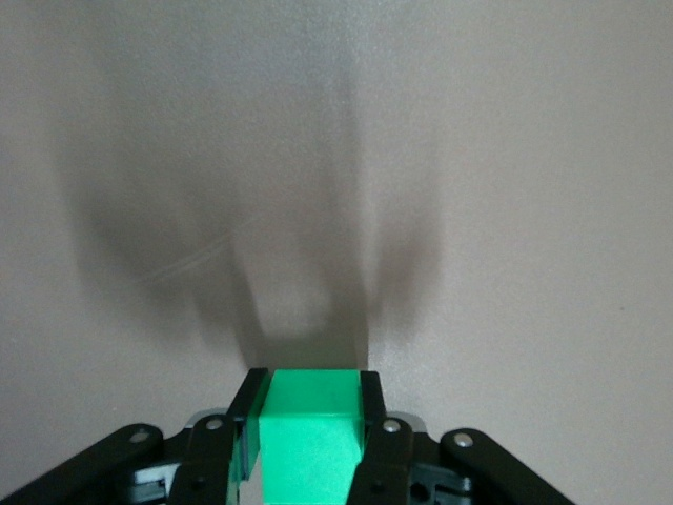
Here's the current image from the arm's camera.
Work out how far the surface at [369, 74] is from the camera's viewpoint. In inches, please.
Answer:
The camera is 5.6 in from the surface at [369, 74].
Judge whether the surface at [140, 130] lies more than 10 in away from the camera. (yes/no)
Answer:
no
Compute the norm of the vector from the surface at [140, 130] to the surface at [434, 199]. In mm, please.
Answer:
About 111 mm.
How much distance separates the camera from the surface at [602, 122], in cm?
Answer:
About 14.7 cm.
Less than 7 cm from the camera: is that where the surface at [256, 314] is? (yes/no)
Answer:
no
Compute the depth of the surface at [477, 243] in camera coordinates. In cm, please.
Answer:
Approximately 15.6 cm.
